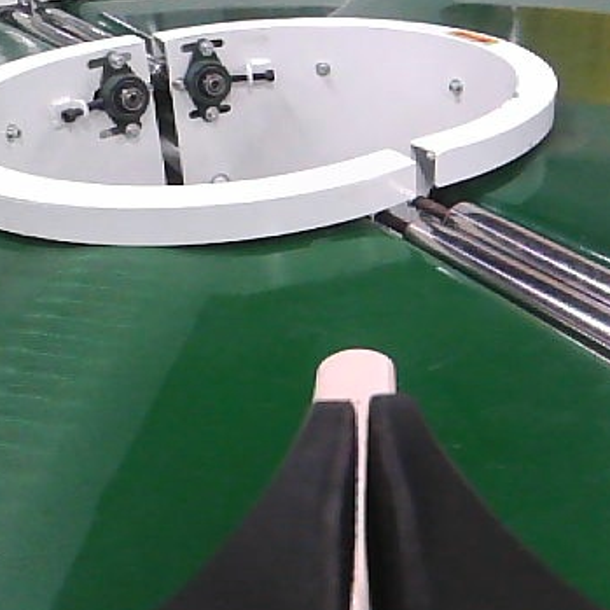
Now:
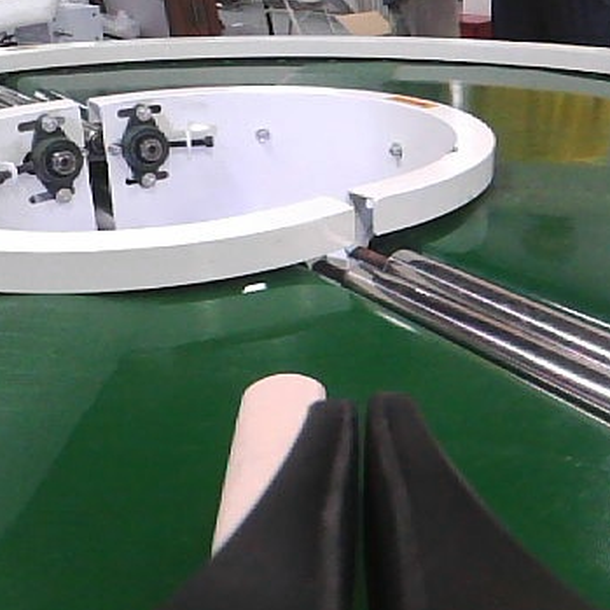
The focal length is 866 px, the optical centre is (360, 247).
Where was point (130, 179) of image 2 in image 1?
[193, 112]
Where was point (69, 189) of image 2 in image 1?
[136, 124]
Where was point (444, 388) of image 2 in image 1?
[503, 351]
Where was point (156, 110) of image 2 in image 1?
[218, 45]
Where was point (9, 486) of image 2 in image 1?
[109, 438]
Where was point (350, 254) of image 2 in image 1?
[411, 203]
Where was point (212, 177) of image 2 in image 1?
[274, 110]
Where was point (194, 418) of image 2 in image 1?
[270, 375]
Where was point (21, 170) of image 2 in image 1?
[92, 107]
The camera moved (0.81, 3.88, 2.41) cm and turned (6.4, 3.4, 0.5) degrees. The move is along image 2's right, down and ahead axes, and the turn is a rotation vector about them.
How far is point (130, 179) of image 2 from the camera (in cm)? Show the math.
Same point in image 1: (193, 112)
Lens distortion: small
Corrected for the turn = (193, 112) rotated by (-6.4, -3.4, -0.5) degrees = (140, 210)
Disparity in y = 210 − 179 = 31 px
Pixels from centre = 210 − 247 = -37 px
Depth = (focal length × move down − pixels from centre × move ahead) / disparity = (866 × 3.88 − (-37) × 2.41) / 31 = (3360.08 − (-89.17)) / 31 = 3449.25 / 31 = 111.3 cm
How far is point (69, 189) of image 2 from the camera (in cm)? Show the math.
Same point in image 1: (136, 124)
Lens distortion: small
Corrected for the turn = (136, 124) rotated by (-6.4, -3.4, -0.5) degrees = (82, 222)
Disparity in y = 222 − 189 = 33 px
Pixels from centre = 222 − 247 = -25 px
Depth = (focal length × move down − pixels from centre × move ahead) / disparity = (866 × 3.88 − (-25) × 2.41) / 33 = (3360.08 − (-60.25)) / 33 = 3420.33 / 33 = 103.6 cm
